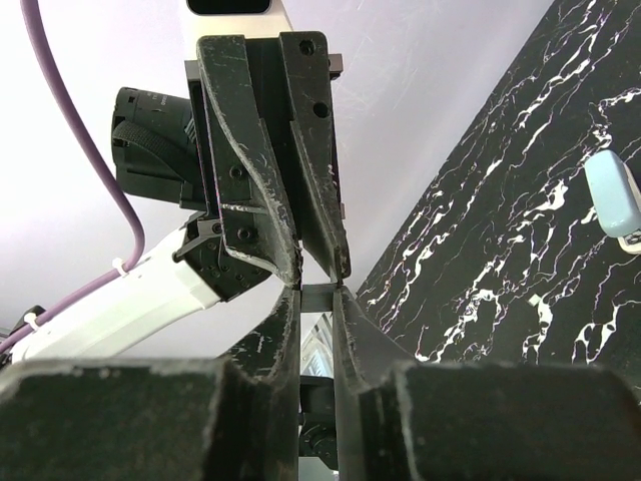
Range to the spot at 590,141? A rough figure will do. Spell it out.
=> Forty-five centimetres.
Range to the spot at 331,166? A rough figure will do. Spell it out.
=> Sixteen centimetres.
Range to the spot at 401,46? A rough figure will do. Spell it out.
=> Sixty-two centimetres.
Range to the spot at 56,213? A rough figure will do. Spell it out.
=> Sixty-three centimetres.
